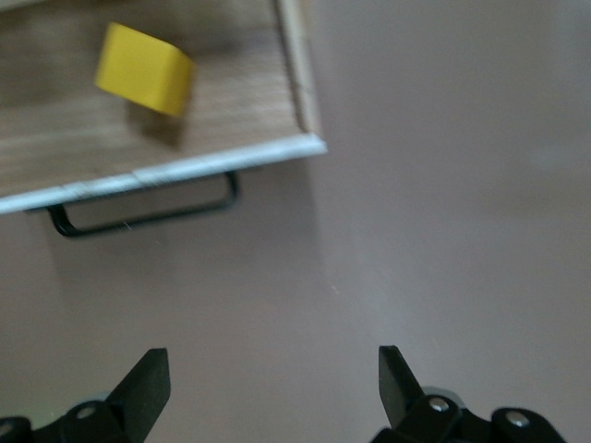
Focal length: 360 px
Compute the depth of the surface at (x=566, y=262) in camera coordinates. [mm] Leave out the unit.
452

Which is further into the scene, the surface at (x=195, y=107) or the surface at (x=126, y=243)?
surface at (x=126, y=243)

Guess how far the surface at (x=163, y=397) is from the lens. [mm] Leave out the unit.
144

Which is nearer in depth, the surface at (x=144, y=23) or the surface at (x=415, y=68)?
surface at (x=144, y=23)

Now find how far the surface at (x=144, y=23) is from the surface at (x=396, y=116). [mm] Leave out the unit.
286

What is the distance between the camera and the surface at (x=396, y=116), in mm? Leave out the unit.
432

